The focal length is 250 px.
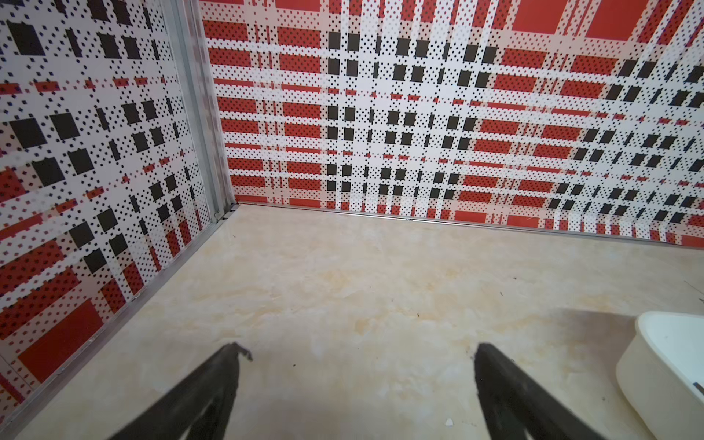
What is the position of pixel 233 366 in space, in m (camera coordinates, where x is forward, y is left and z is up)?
(0.092, 0.045, -0.052)

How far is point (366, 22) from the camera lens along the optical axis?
0.396 meters

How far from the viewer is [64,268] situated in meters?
0.265

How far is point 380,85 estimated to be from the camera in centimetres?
43.9

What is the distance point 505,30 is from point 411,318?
447mm

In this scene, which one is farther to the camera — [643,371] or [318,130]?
[318,130]

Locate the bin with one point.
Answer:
(666,354)

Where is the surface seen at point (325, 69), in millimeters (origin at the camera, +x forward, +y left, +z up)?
(429, 51, 242)

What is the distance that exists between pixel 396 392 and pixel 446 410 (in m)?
0.047

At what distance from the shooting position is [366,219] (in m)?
0.522

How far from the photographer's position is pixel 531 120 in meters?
0.461

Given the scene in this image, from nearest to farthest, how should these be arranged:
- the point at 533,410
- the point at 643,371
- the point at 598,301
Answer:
the point at 533,410
the point at 643,371
the point at 598,301

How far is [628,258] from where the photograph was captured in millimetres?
444

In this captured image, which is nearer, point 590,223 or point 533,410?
point 533,410

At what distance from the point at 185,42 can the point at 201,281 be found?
0.345 m

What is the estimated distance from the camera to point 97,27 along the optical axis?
0.897 ft

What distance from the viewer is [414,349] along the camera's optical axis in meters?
0.274

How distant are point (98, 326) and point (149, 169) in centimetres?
20.0
